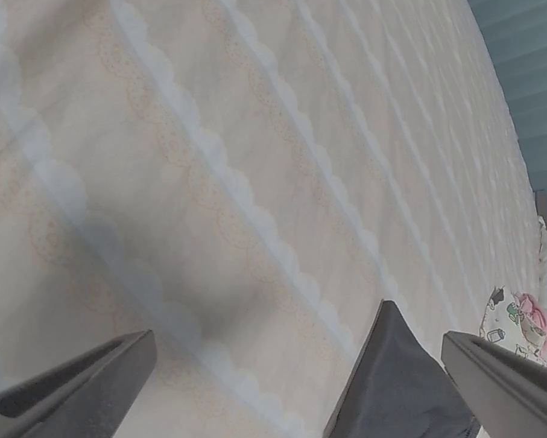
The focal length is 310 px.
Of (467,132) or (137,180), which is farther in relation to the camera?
(467,132)

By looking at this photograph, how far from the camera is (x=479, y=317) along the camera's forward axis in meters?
0.465

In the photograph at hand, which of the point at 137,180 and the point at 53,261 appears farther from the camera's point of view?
the point at 137,180

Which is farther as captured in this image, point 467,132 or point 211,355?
point 467,132

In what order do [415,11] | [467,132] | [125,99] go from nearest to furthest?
1. [125,99]
2. [415,11]
3. [467,132]

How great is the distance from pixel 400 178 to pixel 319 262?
0.500 ft

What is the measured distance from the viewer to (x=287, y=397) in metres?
0.196

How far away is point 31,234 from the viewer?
0.379ft

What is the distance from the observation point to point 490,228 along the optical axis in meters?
0.541

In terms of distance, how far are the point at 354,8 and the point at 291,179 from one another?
0.228m

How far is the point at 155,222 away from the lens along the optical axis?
6.02 inches

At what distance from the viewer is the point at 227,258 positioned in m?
0.177

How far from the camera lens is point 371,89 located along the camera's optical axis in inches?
11.48

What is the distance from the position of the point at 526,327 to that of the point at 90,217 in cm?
76.6

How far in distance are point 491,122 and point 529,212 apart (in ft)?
1.842

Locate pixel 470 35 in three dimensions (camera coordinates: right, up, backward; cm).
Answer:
(56.0, 51.6, -69.5)

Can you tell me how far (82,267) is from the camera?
0.129 m

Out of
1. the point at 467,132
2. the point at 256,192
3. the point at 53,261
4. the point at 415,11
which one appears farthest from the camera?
the point at 467,132

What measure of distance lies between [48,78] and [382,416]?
1.096 feet

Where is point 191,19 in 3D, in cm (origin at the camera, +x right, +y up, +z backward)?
(-5.3, 12.3, -16.9)

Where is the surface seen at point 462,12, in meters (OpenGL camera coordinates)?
(0.552, 0.599, -0.699)

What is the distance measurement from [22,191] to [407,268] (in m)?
0.319

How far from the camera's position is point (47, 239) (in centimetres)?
12.0
